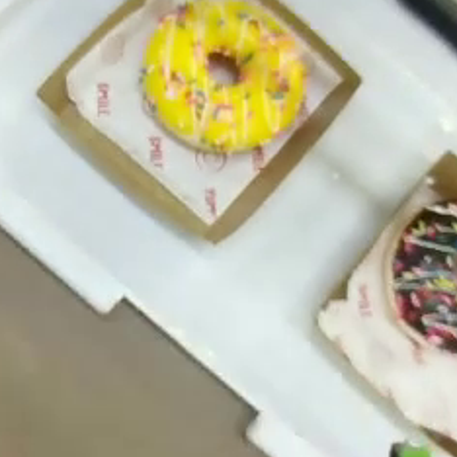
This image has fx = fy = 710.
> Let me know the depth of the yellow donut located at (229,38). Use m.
0.390 m
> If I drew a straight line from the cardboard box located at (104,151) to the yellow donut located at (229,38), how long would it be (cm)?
9.7 cm
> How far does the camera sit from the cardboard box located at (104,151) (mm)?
391 mm
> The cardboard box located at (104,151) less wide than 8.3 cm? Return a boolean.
False
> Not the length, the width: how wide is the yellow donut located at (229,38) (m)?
0.092 m
